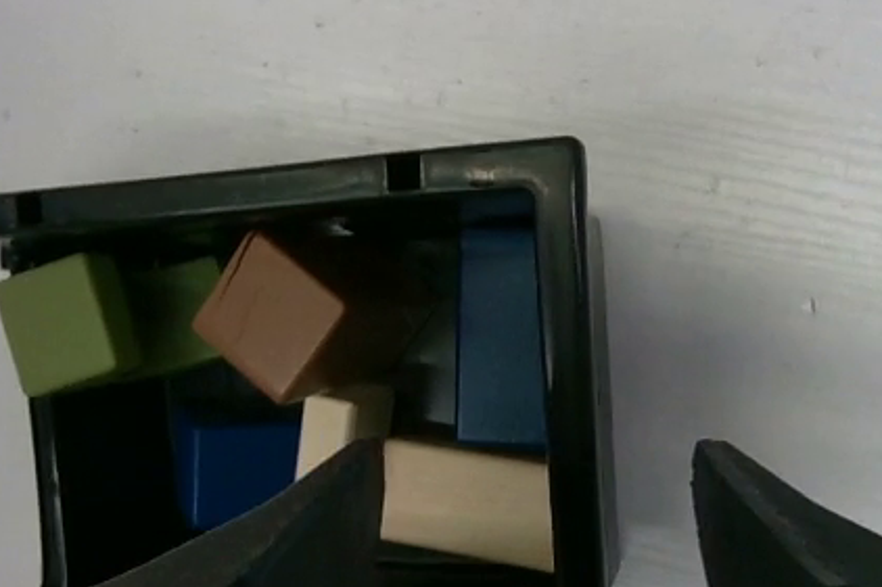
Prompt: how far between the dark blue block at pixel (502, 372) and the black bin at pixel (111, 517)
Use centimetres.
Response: approximately 13.1 cm

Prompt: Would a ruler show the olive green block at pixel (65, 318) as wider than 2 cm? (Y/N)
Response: Y

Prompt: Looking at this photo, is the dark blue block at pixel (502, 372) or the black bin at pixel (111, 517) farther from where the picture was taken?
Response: the black bin

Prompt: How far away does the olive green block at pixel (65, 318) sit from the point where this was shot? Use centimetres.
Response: approximately 20.3 cm

